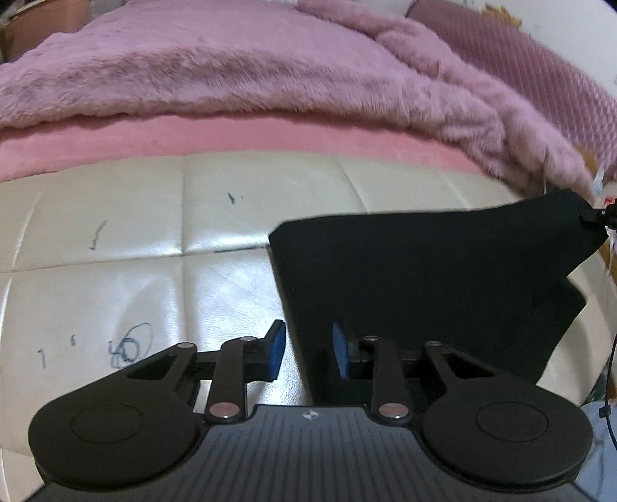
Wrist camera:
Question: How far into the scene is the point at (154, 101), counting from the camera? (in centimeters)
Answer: 30.4 centimeters.

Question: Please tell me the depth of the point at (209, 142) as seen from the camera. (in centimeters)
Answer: 33.9 centimeters.

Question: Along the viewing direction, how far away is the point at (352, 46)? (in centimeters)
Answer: 71.0 centimeters.

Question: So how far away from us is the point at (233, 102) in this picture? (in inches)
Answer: 13.7 inches.

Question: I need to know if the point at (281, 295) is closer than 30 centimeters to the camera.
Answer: Yes.

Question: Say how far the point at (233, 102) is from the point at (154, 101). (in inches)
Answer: 4.4 inches.

